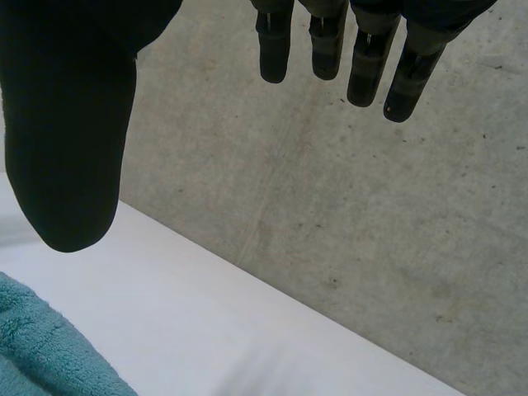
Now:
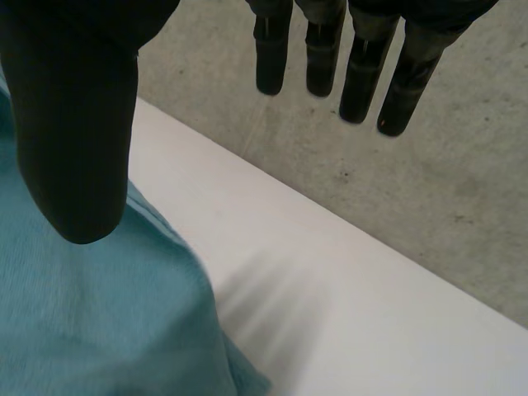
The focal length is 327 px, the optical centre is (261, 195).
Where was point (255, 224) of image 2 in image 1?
[260, 342]
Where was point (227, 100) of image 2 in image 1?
[223, 215]
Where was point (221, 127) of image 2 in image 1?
[218, 239]
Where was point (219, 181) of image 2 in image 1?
[223, 299]
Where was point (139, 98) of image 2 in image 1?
[140, 211]
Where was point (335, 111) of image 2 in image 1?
[320, 224]
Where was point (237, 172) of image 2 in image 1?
[236, 284]
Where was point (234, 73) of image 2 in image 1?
[229, 192]
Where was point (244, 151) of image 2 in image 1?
[240, 260]
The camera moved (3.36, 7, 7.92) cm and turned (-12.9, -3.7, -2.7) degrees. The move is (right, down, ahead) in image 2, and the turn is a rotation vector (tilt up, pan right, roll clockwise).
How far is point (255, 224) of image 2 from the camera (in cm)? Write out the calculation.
Match in image 1: (260, 342)
Lens distortion: small
Without the rotation = (260, 342) rotated by (12.9, 3.7, 2.7) degrees = (276, 261)
Parallax in y = 261 - 224 = 37 px
Pixels from centre = 261 - 195 = 66 px
Depth = (focal length * move down - pixels from centre * move ahead) / parallax = (327 * 7 - 66 * 7.92) / 37 = (2289 - 522.72) / 37 = 1766.28 / 37 = 47.7 cm
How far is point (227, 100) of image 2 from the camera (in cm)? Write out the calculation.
Match in image 1: (223, 215)
Lens distortion: small
Without the rotation = (223, 215) rotated by (12.9, 3.7, 2.7) degrees = (245, 140)
Parallax in y = 140 - 100 = 40 px
Pixels from centre = 140 - 195 = -55 px
Depth = (focal length * move down - pixels from centre * move ahead) / parallax = (327 * 7 - (-55) * 7.92) / 40 = (2289 - (-435.6)) / 40 = 2724.6 / 40 = 68.1 cm
